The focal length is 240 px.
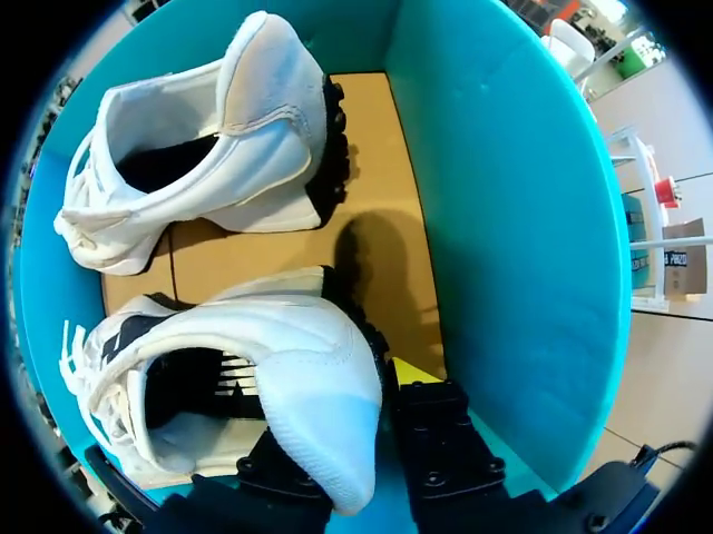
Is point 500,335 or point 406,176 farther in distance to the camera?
point 406,176

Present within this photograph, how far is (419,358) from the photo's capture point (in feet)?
0.545

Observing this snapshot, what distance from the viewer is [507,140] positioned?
6.4 cm

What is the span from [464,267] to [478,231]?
26mm

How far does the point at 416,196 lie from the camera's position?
164mm

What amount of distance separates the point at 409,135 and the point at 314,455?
7.45 inches

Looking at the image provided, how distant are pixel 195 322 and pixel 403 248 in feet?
0.442

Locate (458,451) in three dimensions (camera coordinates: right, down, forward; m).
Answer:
(0.027, 0.055, 0.054)

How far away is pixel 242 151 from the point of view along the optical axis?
6.5 centimetres

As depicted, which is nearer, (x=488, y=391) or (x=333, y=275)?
(x=488, y=391)

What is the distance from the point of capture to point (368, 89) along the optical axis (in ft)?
0.515

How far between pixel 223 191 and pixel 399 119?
150 millimetres

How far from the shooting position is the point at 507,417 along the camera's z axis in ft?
0.287

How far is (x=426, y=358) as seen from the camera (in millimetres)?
167

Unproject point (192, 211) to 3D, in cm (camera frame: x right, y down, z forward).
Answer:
(-7.8, -2.7, 7.7)

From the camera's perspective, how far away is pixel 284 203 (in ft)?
0.407

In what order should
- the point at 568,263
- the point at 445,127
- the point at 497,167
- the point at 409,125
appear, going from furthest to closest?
the point at 409,125 → the point at 445,127 → the point at 497,167 → the point at 568,263

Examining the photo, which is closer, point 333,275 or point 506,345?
point 506,345

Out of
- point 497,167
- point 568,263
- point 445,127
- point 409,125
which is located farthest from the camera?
point 409,125

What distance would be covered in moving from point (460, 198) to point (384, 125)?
101 mm

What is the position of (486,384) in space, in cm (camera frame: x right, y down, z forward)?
(6.4, 6.2, 10.9)

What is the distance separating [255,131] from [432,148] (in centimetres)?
10.2

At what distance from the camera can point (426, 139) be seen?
0.421 ft
